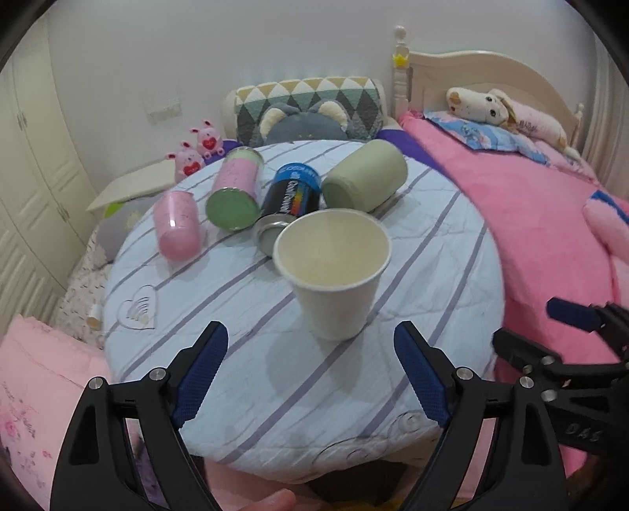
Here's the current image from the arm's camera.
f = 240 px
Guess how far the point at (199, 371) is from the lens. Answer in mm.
Somewhere near 77 mm.
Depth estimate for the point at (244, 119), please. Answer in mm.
Estimated at 938 mm.
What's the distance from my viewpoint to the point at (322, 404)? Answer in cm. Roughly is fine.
About 16 cm from the camera.
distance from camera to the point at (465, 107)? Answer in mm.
It's roughly 781 mm from the lens.
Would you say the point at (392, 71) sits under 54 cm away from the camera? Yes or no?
no
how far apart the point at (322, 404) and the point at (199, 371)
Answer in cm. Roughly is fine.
About 11 cm apart.
